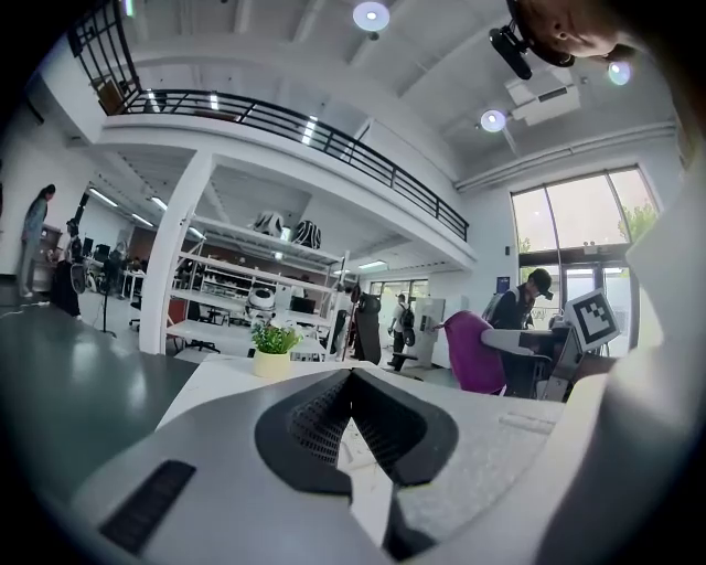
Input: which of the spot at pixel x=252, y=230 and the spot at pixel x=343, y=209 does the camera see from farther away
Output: the spot at pixel x=343, y=209
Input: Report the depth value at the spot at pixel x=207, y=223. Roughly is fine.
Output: 144cm
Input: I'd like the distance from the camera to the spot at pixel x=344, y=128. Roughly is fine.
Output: 362cm
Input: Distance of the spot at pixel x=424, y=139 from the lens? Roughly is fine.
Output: 314cm
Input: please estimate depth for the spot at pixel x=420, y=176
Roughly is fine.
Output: 318cm
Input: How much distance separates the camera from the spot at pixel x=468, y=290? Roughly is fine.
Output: 342cm
